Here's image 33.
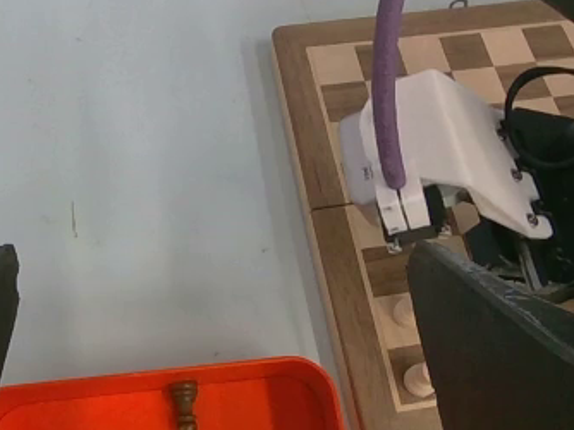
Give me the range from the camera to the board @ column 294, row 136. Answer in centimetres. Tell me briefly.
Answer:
The depth is 43.2cm.
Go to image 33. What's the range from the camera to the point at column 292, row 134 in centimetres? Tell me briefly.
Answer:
Close to 43.2cm.
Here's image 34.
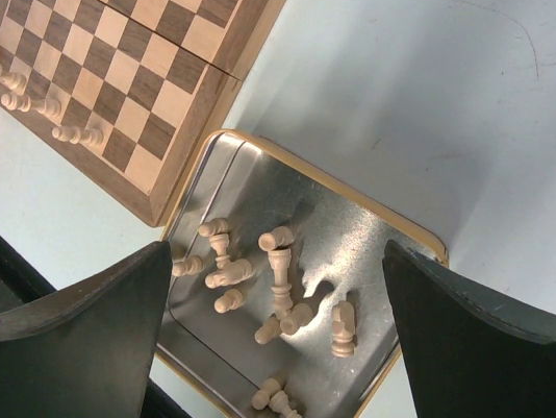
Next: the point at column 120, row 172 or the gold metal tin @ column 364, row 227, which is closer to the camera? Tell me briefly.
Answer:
The gold metal tin @ column 364, row 227 is in front.
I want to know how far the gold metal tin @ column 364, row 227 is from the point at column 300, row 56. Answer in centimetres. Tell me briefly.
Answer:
14.0cm
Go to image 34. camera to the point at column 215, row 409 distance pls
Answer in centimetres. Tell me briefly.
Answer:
36.1cm.
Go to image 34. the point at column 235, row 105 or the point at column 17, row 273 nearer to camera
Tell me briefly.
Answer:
The point at column 235, row 105, by the look of it.
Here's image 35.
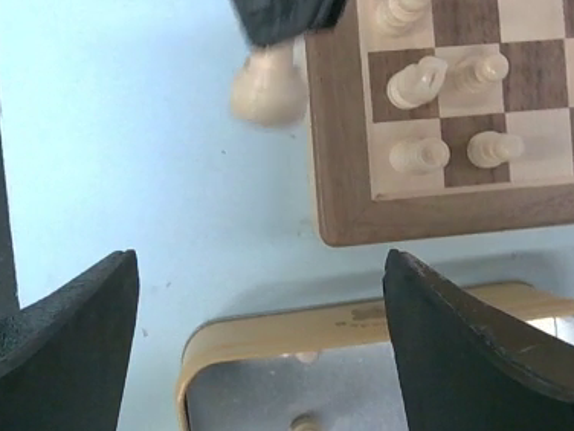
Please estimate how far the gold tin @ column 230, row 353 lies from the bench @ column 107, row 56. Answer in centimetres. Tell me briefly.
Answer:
Close to 14.4cm.
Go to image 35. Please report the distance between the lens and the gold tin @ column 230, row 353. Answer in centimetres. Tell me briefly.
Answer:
I'd estimate 22.5cm.
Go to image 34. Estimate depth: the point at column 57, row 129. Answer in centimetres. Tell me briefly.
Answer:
Roughly 32.5cm from the viewpoint.
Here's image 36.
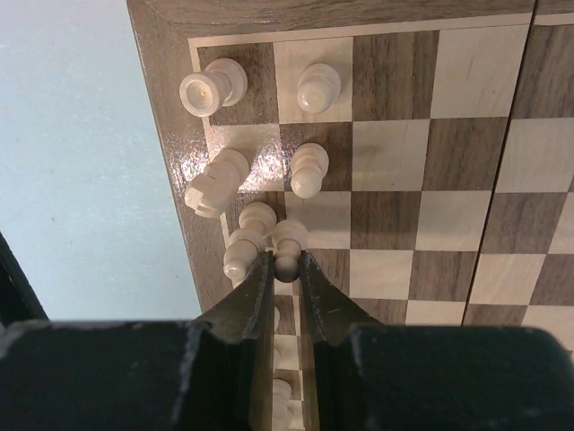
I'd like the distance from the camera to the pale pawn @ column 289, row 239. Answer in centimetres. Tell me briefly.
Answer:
Around 15.5cm.
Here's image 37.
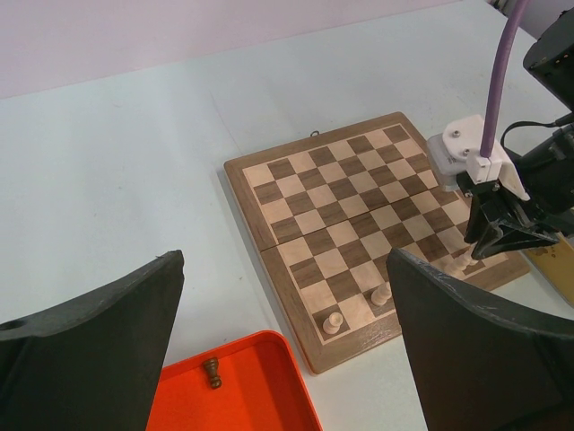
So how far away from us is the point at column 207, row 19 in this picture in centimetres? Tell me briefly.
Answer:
Maybe 56.5cm.
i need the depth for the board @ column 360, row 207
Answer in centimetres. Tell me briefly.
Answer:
Maybe 44.1cm.
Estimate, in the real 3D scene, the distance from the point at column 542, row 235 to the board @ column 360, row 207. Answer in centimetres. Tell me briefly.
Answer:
Around 19.2cm, point to point.
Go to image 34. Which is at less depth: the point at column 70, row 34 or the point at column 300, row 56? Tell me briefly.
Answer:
That would be the point at column 300, row 56.
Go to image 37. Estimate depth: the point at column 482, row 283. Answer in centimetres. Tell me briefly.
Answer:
About 39.7cm from the camera.
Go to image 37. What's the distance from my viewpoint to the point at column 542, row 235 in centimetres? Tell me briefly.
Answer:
About 31.7cm from the camera.
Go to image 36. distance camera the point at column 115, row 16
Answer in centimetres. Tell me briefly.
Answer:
15.6cm.
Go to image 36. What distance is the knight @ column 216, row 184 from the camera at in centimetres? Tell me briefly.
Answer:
It's roughly 13.0cm from the lens.
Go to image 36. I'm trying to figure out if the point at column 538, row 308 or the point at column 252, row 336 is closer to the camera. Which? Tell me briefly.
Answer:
That's the point at column 252, row 336.
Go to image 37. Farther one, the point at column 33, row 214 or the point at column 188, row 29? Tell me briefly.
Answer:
Probably the point at column 188, row 29.
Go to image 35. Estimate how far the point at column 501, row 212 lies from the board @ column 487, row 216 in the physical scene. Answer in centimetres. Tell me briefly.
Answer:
Just about 0.6cm.
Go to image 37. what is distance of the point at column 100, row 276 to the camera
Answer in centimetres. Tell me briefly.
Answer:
The point at column 100, row 276 sits about 40.0cm away.
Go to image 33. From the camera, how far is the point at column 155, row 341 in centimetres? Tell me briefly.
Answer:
Roughly 39.3cm from the viewpoint.
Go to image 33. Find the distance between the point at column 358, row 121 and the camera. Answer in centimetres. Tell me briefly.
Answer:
Roughly 26.2cm.
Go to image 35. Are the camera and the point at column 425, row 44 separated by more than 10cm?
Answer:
yes
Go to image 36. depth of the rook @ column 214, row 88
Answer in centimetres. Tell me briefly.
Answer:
I'd estimate 11.1cm.
